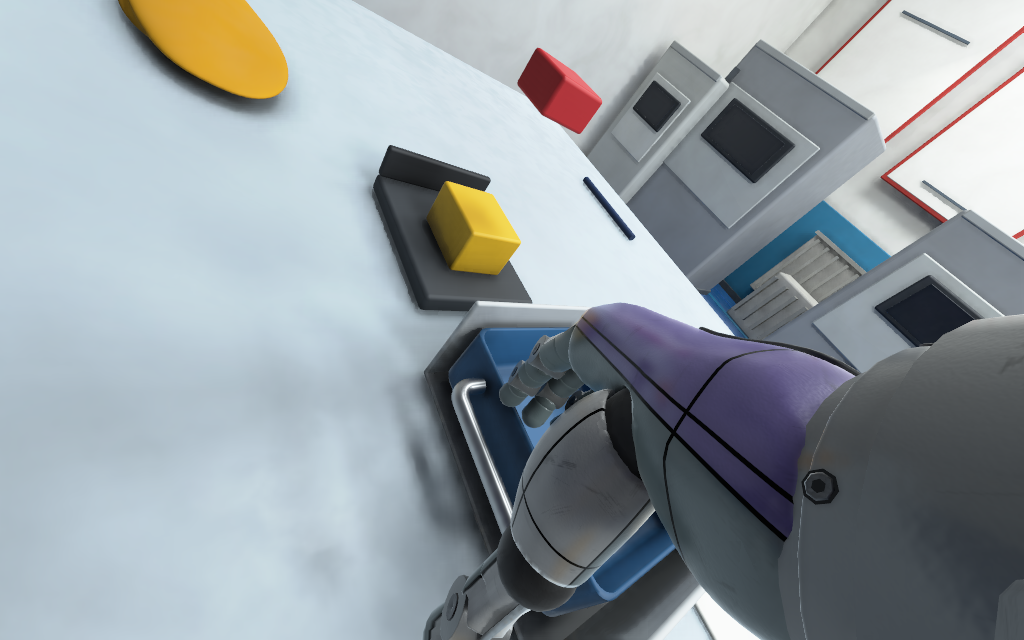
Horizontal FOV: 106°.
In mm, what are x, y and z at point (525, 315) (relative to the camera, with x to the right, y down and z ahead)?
(9, -3, 265)

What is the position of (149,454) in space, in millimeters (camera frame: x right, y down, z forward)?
(-158, 58, 168)

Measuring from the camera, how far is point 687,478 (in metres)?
0.062

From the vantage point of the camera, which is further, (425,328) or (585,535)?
(425,328)

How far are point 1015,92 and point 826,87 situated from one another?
5.001 feet

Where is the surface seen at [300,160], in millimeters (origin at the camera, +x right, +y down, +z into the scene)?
(-192, -145, 351)

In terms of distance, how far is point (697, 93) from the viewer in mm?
2879

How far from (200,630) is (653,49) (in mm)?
3987

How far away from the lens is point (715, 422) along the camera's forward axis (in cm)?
6.2

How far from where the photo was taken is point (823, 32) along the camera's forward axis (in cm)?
354.1

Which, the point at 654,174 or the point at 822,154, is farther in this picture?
the point at 654,174

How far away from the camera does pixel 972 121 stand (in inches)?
110.72

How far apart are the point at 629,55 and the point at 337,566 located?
3.806 metres

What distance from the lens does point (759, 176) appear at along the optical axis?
267.7cm

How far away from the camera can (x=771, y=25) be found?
135.39 inches

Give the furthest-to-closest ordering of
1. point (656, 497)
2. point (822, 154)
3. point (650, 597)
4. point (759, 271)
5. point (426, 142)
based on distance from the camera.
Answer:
point (759, 271) > point (822, 154) > point (426, 142) > point (650, 597) > point (656, 497)

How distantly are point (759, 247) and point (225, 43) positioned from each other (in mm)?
3663

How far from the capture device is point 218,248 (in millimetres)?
250

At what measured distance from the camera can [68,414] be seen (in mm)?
162

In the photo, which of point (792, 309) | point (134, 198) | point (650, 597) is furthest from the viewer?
point (792, 309)

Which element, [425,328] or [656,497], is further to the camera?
[425,328]

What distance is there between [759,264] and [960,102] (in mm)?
1709

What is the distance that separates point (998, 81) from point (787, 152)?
1.812 m
